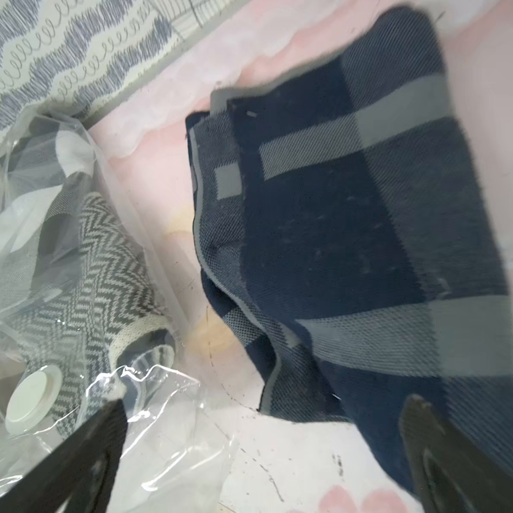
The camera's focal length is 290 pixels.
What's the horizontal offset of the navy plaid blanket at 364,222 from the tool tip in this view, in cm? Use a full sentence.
The side-to-side move that centers the gripper on the navy plaid blanket at 364,222 is 6.8 cm right.
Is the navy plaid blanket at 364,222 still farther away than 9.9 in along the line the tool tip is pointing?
nope
